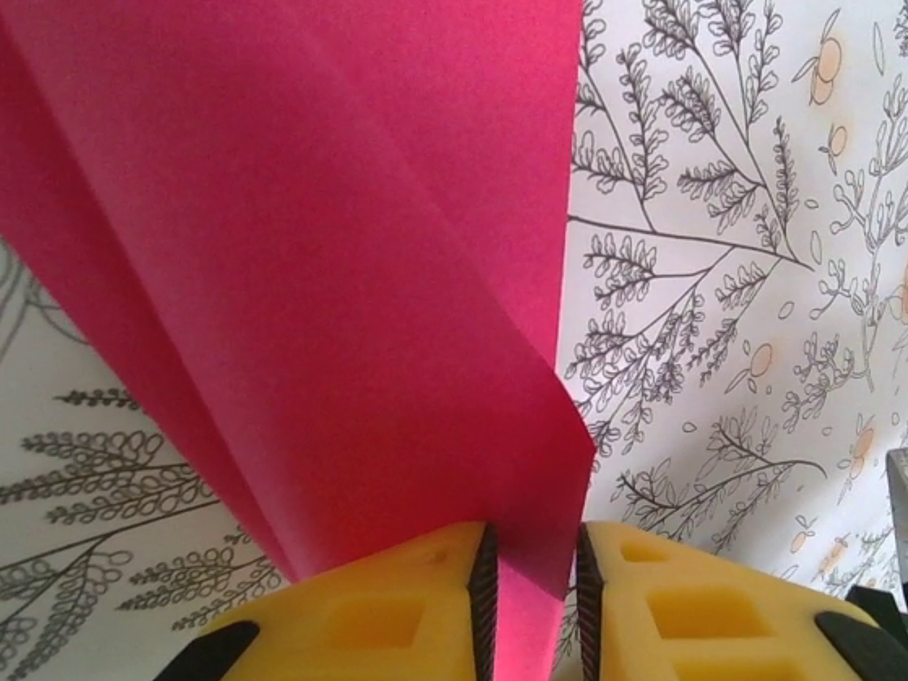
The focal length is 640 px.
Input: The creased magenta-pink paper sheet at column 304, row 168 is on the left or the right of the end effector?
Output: left
